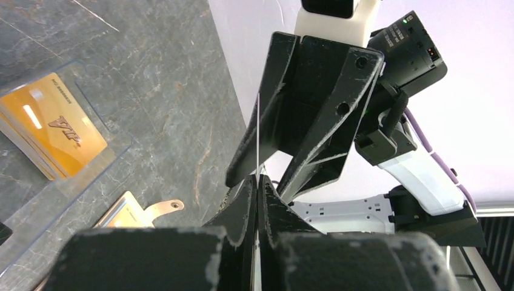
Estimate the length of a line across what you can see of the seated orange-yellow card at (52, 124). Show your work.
Real size ≈ 5.3 cm
Endpoints: (32, 140), (79, 104)
Size in the image = √((79 − 32)² + (140 − 104)²) = 59 px
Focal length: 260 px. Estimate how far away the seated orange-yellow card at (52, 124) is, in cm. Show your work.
Distance from the camera = focal length × real size / size in the image = 260 × 5.3 / 59 = 23.4 cm
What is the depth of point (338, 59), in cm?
19.1
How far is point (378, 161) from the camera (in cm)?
31.3
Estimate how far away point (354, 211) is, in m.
0.501
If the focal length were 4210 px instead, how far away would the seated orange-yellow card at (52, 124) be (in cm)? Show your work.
Distance from the camera = focal length × real size / size in the image = 4210 × 5.3 / 59 = 378.2 cm
